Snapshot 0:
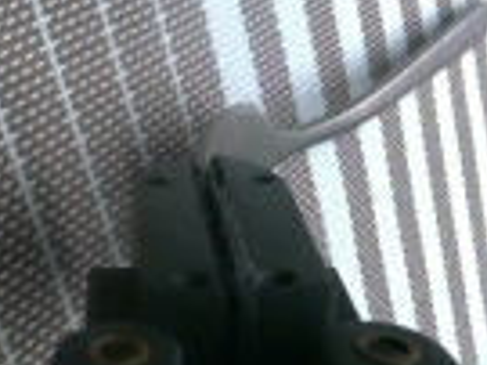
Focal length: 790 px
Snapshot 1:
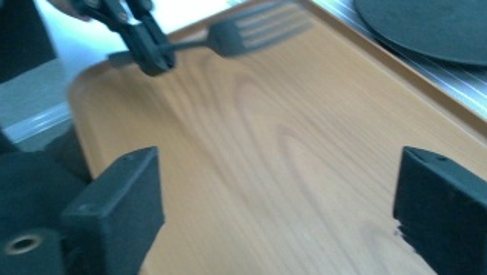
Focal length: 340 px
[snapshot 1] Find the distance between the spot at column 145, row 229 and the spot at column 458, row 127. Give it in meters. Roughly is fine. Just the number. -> 0.25
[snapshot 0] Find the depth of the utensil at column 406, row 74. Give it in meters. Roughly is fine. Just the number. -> 0.21
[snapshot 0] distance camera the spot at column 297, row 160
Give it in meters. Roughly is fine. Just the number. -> 0.18
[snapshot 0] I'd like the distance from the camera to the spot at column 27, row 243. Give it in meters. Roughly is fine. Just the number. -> 0.12
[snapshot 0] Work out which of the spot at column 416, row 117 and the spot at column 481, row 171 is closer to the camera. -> spot at column 416, row 117
